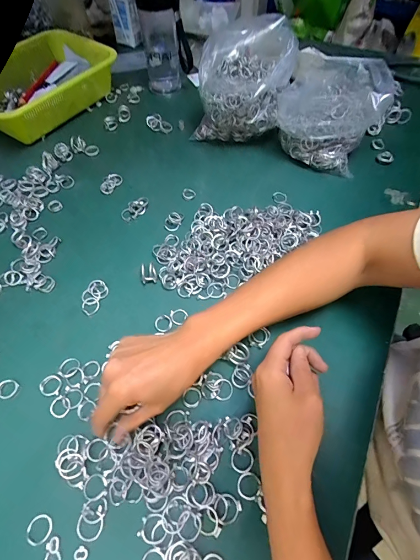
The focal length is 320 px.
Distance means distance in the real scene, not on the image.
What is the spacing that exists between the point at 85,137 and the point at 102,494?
21.36 inches

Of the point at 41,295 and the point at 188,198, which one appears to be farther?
the point at 188,198

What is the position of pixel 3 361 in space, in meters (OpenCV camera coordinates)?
(-0.231, 0.091, 0.354)

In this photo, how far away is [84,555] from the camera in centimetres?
26.5

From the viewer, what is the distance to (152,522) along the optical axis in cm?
27.6

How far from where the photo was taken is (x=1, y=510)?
0.929 feet

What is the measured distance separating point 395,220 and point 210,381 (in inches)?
9.74

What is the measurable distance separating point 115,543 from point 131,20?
0.909 metres

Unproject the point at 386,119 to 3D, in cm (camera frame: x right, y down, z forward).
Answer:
(32.3, -29.4, 58.1)

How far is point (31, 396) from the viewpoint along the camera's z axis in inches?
13.14

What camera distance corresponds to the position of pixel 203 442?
30.2cm

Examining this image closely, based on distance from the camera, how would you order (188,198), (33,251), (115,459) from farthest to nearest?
1. (188,198)
2. (33,251)
3. (115,459)

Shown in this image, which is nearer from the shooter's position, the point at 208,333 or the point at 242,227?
the point at 208,333

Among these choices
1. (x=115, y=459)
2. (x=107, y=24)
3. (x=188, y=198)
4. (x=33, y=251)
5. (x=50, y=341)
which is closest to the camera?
(x=115, y=459)

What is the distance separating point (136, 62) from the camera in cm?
70.3

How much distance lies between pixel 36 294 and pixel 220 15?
710 mm

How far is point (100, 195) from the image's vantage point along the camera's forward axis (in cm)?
49.7

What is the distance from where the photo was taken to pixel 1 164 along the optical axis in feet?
1.758

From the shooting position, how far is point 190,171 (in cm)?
52.2

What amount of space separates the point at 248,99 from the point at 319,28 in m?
1.200

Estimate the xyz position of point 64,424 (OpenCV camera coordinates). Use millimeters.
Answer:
(-146, 145, 319)

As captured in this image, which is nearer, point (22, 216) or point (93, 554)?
point (93, 554)

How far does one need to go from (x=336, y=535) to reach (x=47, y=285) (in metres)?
0.406
